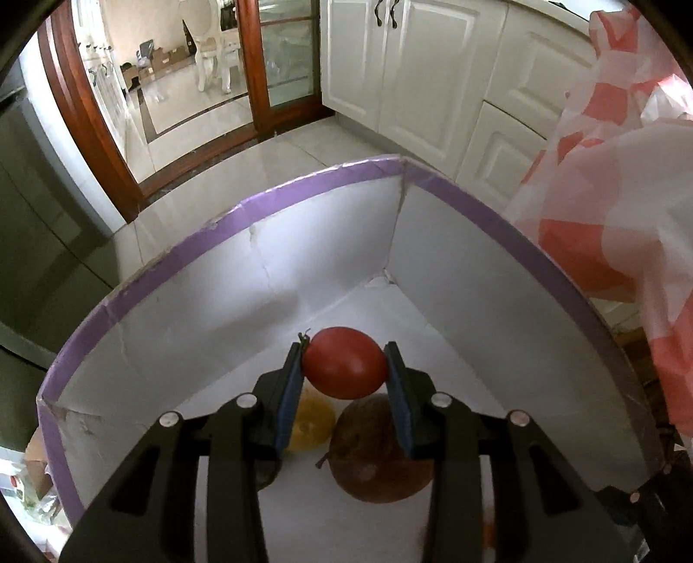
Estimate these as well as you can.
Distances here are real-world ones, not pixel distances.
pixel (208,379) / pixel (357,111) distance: 1138 millimeters.
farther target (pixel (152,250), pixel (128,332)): Pixel (152,250).
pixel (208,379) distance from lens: 166 millimeters.
